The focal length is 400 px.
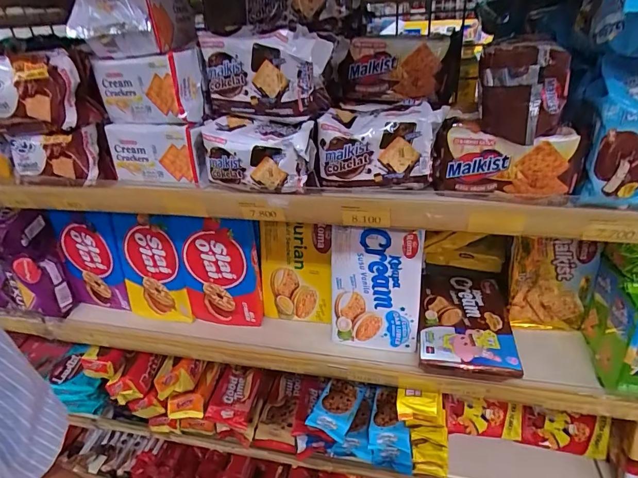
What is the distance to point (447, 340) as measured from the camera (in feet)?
1.764

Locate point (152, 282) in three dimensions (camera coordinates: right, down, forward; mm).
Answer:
(-273, 71, 658)

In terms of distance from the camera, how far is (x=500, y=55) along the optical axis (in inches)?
14.06

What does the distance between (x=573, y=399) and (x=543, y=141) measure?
1.081ft

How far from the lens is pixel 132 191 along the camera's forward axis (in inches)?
19.45

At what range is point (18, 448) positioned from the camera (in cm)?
32.8

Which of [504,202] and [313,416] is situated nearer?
[504,202]

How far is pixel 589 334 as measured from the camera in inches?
22.59

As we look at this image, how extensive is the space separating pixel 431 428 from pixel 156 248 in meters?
0.501

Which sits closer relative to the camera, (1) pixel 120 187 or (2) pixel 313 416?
(1) pixel 120 187

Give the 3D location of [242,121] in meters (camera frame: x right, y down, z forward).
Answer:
(-0.090, -0.138, 0.471)

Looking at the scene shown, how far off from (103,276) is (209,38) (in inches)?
17.52

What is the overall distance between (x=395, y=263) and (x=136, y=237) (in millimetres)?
407

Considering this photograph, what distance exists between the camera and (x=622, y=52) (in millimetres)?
315

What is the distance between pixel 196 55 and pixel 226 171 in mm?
135

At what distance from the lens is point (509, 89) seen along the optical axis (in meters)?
0.358

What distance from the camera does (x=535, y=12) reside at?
20.26 inches

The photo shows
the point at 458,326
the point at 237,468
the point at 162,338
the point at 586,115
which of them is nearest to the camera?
the point at 586,115

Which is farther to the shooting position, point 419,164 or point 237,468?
point 237,468

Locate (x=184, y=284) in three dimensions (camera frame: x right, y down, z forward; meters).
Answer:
(-0.214, 0.073, 0.638)

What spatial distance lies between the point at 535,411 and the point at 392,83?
61.4 centimetres

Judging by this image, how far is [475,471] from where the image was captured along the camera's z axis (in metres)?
0.676

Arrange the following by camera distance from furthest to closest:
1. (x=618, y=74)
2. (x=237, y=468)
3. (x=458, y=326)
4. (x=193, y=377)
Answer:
(x=237, y=468)
(x=193, y=377)
(x=458, y=326)
(x=618, y=74)
